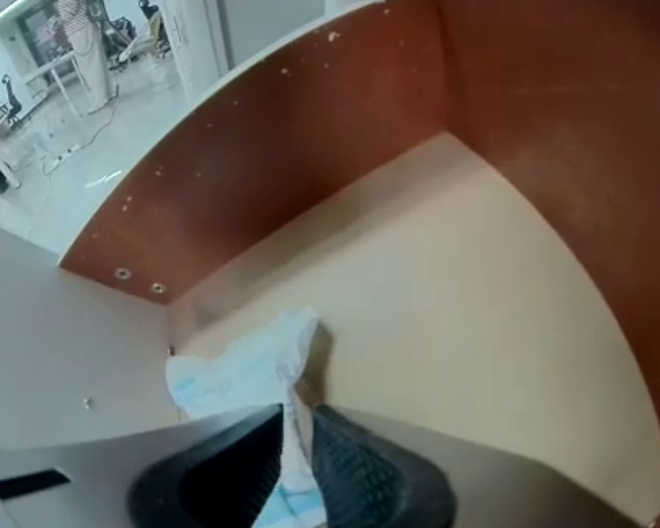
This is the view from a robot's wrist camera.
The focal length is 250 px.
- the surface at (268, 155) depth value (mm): 122
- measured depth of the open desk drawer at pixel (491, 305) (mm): 115
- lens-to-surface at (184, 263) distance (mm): 153
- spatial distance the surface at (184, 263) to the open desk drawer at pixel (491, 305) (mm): 189
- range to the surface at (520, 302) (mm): 111
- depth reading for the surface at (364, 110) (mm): 122
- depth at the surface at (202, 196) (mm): 123
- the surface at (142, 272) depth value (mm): 142
